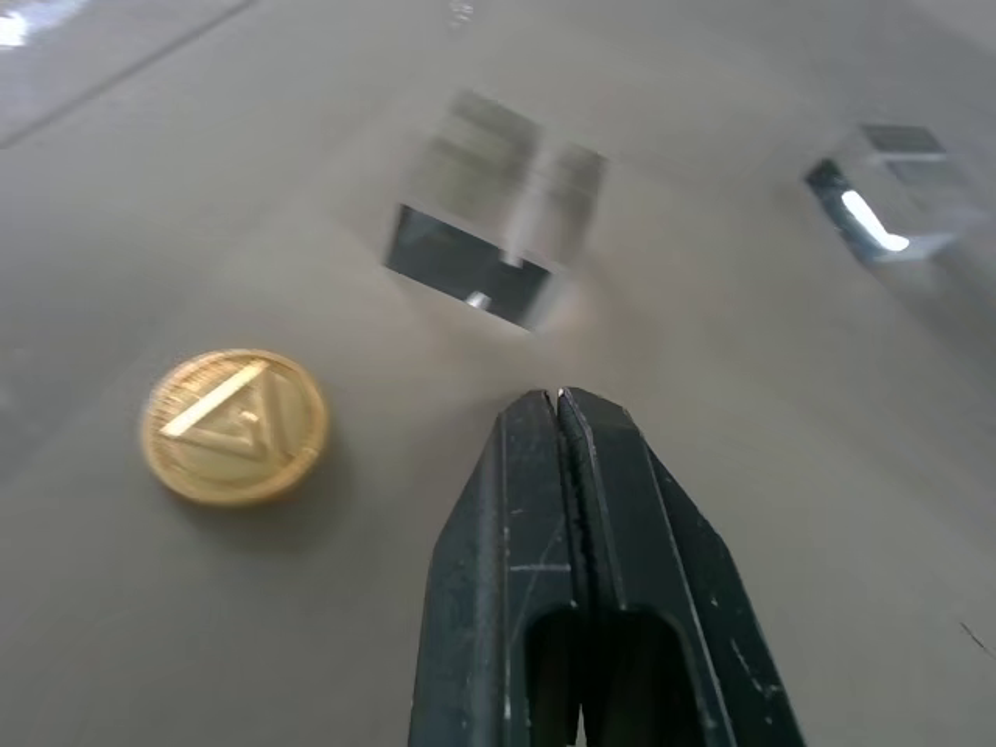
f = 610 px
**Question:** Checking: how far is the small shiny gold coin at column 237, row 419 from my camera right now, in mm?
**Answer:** 96

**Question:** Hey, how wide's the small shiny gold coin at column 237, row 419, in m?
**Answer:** 0.028

